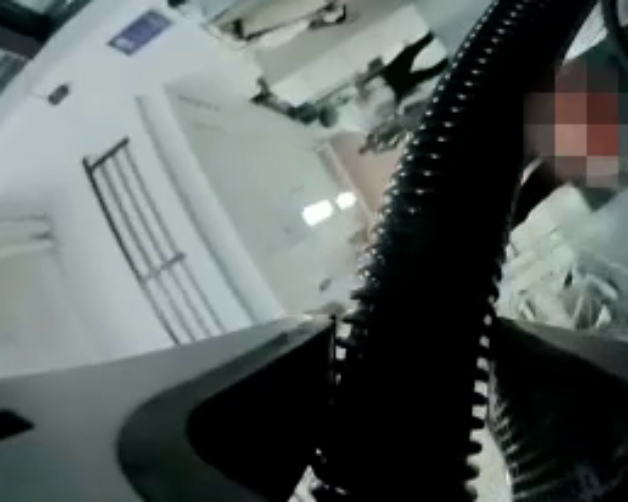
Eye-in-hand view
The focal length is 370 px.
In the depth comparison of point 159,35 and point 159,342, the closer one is point 159,35.
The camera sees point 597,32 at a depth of 0.81 m.
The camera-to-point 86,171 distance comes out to 3.74 m.
